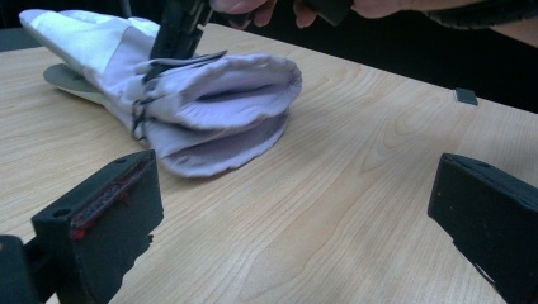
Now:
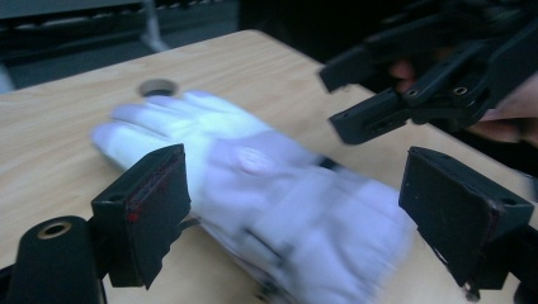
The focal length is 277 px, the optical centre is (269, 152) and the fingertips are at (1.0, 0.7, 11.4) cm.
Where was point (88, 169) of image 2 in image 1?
[29, 92]
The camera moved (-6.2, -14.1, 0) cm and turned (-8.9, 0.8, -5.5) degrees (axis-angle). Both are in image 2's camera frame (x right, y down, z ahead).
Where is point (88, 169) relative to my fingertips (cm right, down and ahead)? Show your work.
Same point in image 1: (29, 92)
Lens distortion: small
Without the rotation = (29, 92) rotated by (8.9, -0.8, 5.5) degrees = (18, 19)
Parallax in y = 19 - 169 = -150 px
Pixels from centre = 19 - 152 = -133 px
Depth = (focal length * move down - pixels from centre * move ahead) / parallax = (277 * (-14.1) - (-133) * 0) / (-150) = (-3905.7 - 0) / (-150) = -3905.7 / (-150) = 26.0 cm
Right of the camera ~ -17.2 cm
Down from the camera ~ 1.6 cm
From the fingertips = (right, down, depth) - fingertips = (-17.2, 1.6, 26.0) - (1.0, 0.7, 11.4) = (-18.2, 0.9, 14.6) cm
Between the fingers? no
